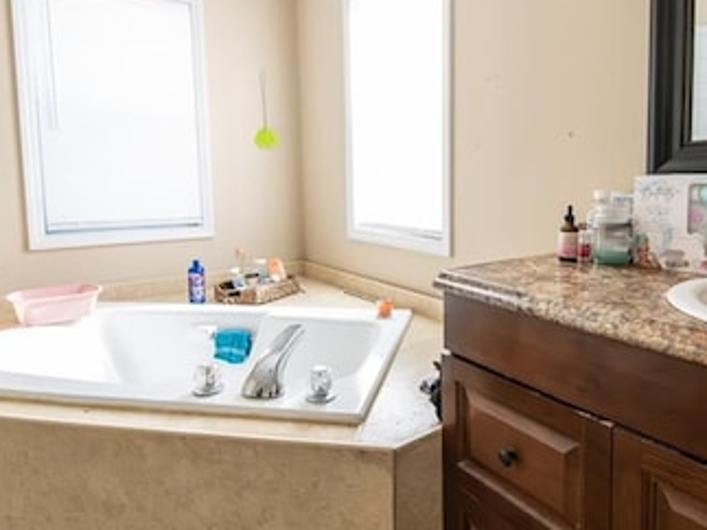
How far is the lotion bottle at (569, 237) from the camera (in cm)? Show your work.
Endpoints: (568, 204), (568, 263)
Real size ~ 14.4 cm
Apparent size = 263 - 204 = 59 px
Focal length ~ 510 px
Depth = focal length * real size / apparent size = 510 * 14.4 / 59 = 124.5 cm
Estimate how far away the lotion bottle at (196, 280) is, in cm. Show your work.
Endpoints: (195, 258), (197, 303)
Real size ~ 21.0 cm
Apparent size = sqrt((197 - 195)**2 + (303 - 258)**2) = 45 px
Depth = focal length * real size / apparent size = 510 * 21.0 / 45 = 238.0 cm
